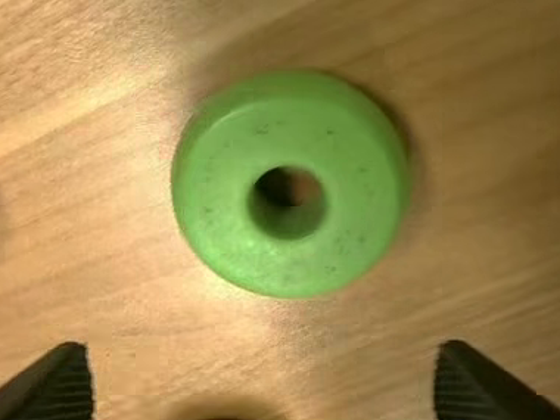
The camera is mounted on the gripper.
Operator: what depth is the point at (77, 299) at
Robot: 6.3 inches
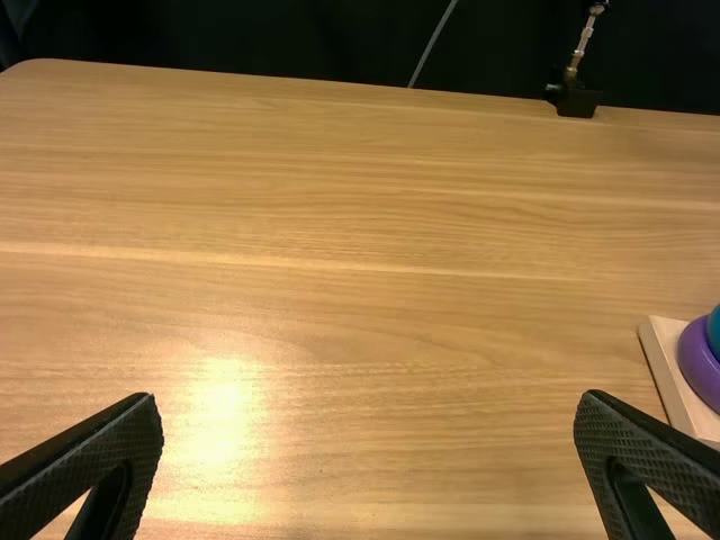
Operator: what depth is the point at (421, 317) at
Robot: 11.1 inches
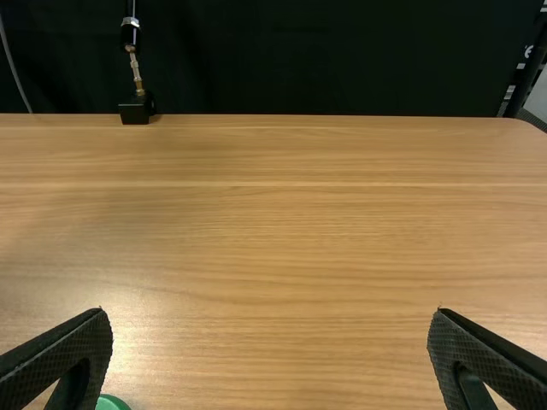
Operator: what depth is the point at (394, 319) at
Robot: 10.3 inches
